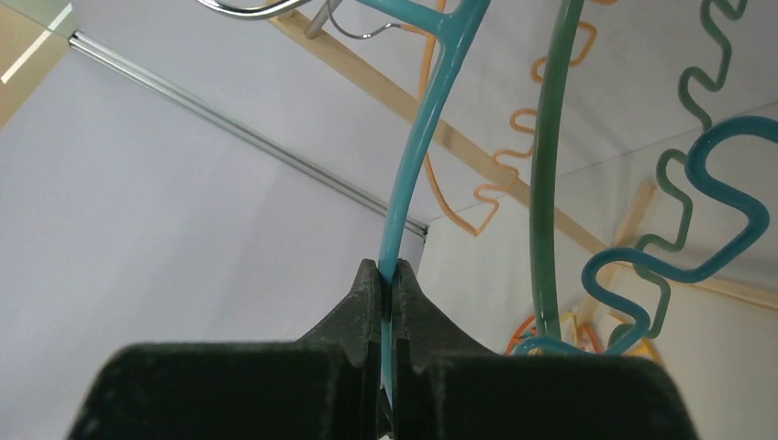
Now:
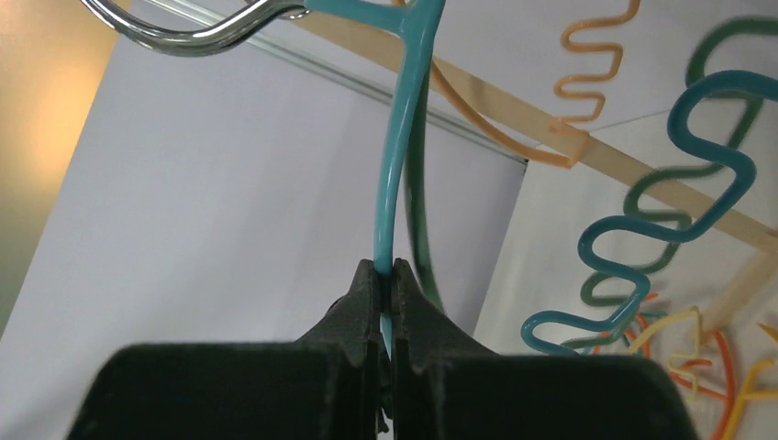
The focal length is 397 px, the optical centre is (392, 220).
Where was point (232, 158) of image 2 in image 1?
[153, 208]
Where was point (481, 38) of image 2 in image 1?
[404, 121]
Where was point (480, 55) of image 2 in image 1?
[400, 135]
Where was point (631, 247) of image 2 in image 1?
[519, 283]
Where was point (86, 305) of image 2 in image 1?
out of view
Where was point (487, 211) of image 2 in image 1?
hidden
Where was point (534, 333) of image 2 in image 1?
hidden
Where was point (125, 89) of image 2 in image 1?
[41, 128]
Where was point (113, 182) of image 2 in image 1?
[0, 221]
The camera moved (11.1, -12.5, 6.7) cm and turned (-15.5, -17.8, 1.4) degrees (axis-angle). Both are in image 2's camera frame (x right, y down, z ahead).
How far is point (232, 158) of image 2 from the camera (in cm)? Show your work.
Same point in image 1: (153, 208)
Lens distortion: small
With the camera's turn undone = (153, 208) rotated by (15.5, 17.8, -1.4) degrees = (291, 109)
Parallax in x = 291 − 232 = 59 px
Pixels from centre = 291 − 392 = -101 px
Depth = (focal length × move right − pixels from centre × move ahead) ÷ parallax = (397 × 11.1 − (-101) × 6.7) ÷ 59 = (4406.7 − (-676.7)) ÷ 59 = 5083.4 ÷ 59 = 86.2 cm
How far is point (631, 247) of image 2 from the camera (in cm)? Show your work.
Same point in image 1: (519, 283)
Lens distortion: small
With the camera's turn undone = (519, 283) rotated by (15.5, 17.8, -1.4) degrees = (675, 170)
Parallax in y = 170 − 247 = -77 px
Pixels from centre = 170 − 220 = -50 px
Depth = (focal length × move down − pixels from centre × move ahead) ÷ parallax = (397 × (-12.5) − (-50) × 6.7) ÷ (-77) = (-4962.5 − (-335)) ÷ (-77) = -4627.5 ÷ (-77) = 60.1 cm
